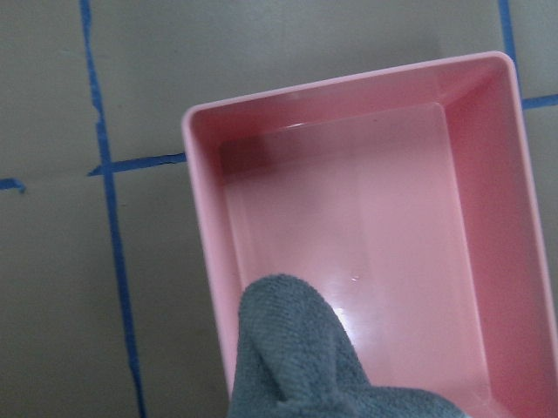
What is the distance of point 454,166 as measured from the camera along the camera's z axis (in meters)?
0.393

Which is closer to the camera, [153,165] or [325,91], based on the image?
[325,91]

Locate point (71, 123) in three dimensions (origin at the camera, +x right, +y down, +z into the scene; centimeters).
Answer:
(-20.2, -8.2, 39.1)

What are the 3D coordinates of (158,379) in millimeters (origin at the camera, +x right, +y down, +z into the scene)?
(-120, 169, 396)

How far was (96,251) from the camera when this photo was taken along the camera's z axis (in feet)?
1.289

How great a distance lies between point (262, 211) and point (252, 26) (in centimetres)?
18.0

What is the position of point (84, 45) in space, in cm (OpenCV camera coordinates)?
(-19.0, -15.7, 39.0)

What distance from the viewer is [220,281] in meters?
0.318

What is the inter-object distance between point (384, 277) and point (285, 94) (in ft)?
0.682

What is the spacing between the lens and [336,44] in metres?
0.393

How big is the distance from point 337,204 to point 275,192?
6.2 cm

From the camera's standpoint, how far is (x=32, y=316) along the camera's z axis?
1.291 feet

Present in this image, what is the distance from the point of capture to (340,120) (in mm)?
390

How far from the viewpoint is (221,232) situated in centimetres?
35.3

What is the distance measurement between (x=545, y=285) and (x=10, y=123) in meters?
0.493

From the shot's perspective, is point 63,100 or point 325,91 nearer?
point 325,91

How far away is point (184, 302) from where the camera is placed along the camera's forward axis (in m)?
0.394

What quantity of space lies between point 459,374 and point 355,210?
0.193 meters

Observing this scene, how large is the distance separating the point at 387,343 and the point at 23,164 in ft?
1.301

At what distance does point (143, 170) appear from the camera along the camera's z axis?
0.392 m
